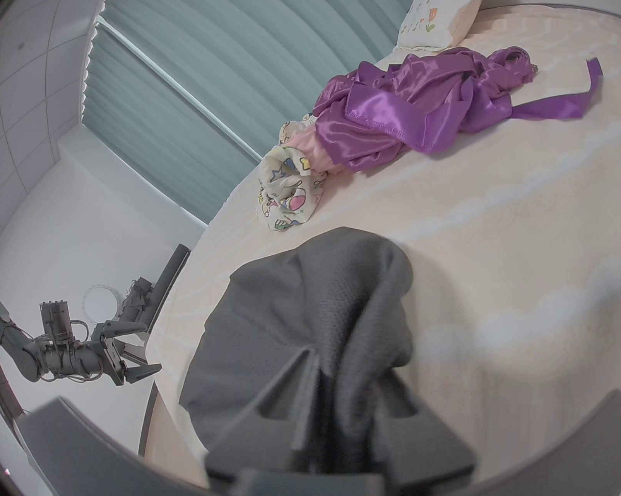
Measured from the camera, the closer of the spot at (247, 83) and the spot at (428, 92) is the spot at (428, 92).
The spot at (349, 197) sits 8.8 in from the camera.
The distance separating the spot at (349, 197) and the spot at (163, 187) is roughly 119.0 in.
